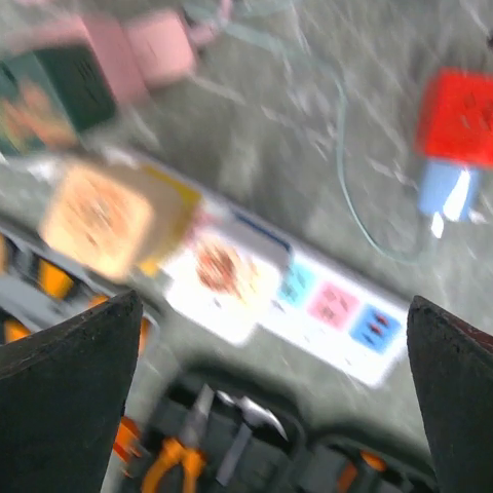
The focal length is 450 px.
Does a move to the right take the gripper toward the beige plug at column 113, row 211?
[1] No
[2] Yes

1

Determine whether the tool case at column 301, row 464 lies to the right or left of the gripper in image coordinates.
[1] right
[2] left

1

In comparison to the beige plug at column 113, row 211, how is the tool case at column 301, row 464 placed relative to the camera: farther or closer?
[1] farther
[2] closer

1

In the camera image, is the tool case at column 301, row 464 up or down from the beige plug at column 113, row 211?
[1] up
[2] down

2

